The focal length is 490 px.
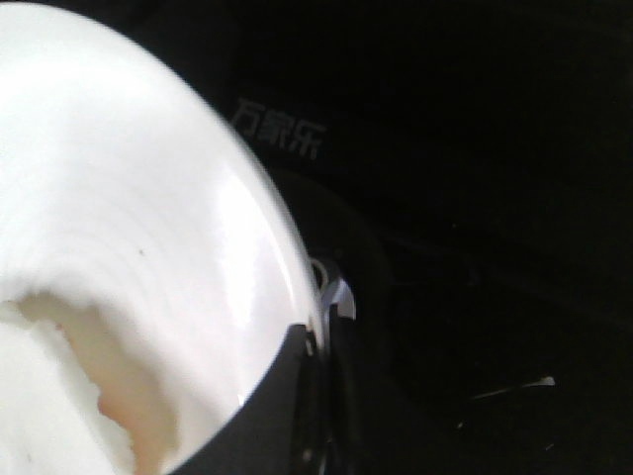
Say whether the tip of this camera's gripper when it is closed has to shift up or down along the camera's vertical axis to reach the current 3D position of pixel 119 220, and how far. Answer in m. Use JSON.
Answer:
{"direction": "up", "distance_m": 0.034}

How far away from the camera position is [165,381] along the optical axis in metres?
0.140

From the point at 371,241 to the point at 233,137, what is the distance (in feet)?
0.321

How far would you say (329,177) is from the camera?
21.0cm

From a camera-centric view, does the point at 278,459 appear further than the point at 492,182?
No

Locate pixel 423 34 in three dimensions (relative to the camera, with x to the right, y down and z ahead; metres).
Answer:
(0.046, -0.080, 0.204)

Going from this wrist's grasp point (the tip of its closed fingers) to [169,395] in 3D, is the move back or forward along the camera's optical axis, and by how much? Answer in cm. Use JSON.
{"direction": "forward", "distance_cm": 2.3}

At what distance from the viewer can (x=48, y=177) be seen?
0.471ft

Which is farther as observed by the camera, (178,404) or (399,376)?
(399,376)

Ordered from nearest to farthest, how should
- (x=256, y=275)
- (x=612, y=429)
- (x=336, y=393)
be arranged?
(x=336, y=393) < (x=256, y=275) < (x=612, y=429)

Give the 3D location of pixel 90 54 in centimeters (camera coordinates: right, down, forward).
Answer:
(-5.8, -4.4, 12.7)

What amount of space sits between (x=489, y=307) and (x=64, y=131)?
160mm

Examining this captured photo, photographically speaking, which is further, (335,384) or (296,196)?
(296,196)

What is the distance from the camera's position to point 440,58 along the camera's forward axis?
0.202 metres

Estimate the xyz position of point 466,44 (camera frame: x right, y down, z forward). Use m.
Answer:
(0.062, -0.074, 0.200)

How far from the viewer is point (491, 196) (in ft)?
0.639

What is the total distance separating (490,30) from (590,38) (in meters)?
0.038

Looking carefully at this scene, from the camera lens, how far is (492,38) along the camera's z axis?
0.651 ft

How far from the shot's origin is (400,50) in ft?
0.678

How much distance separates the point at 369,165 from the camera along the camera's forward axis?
0.207m

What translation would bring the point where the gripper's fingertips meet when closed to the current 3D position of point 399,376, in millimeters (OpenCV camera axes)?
(32, 29, 81)

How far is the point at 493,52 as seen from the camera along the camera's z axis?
0.650ft

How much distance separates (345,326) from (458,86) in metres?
0.131

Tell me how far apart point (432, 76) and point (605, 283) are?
0.104 m

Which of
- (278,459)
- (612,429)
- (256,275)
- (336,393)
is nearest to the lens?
(278,459)

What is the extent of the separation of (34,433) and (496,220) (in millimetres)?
177

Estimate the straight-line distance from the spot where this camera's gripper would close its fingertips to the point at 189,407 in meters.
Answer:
0.047
